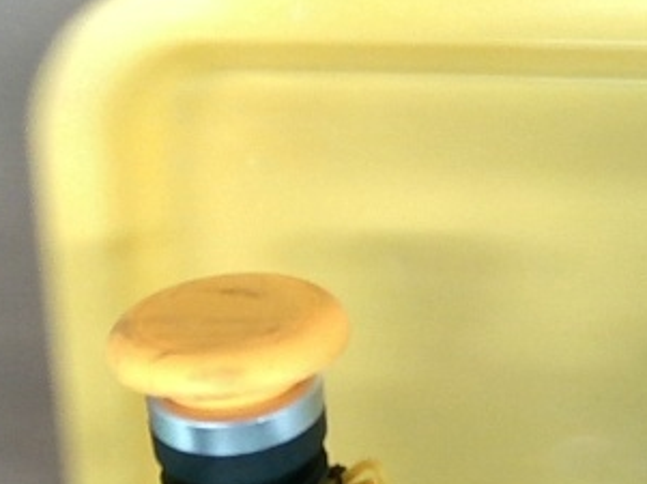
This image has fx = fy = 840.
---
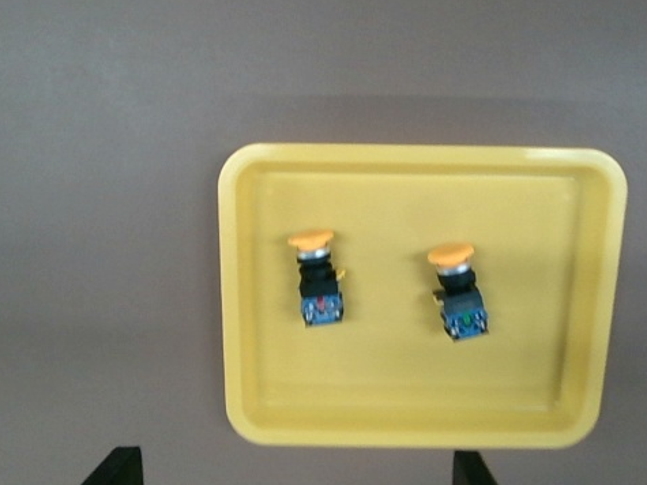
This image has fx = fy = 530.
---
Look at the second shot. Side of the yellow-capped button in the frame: right.
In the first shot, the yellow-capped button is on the left.
